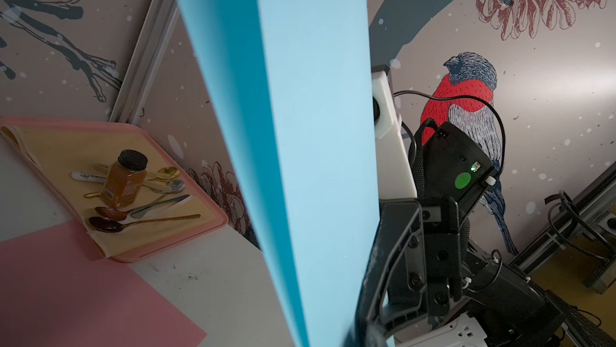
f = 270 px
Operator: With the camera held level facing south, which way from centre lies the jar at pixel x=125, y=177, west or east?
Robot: east
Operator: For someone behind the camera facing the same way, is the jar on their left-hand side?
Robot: yes
